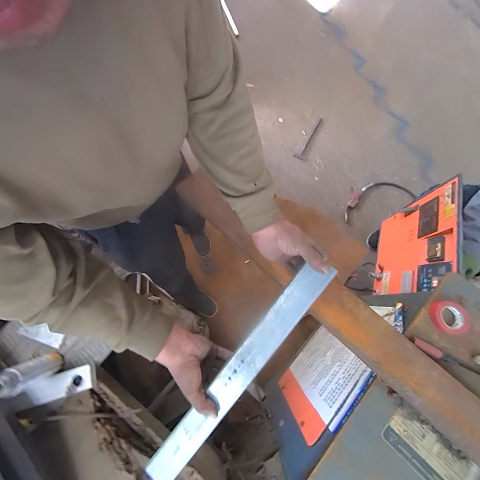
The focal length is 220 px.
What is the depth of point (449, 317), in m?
0.51
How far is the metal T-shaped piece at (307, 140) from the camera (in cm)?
160.0
